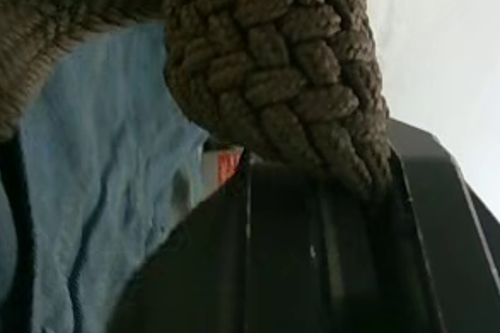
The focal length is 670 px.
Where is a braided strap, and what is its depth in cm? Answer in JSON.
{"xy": [272, 50], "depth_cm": 7.5}
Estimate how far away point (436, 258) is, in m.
0.06
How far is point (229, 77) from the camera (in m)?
0.07
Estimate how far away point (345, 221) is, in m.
0.07
